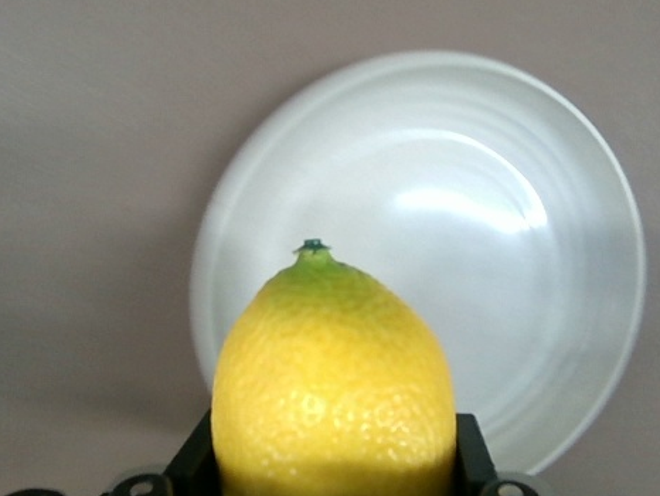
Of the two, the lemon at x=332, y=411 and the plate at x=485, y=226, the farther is the plate.
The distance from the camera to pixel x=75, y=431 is 9 inches.
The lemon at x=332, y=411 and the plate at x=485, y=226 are 6 inches apart.
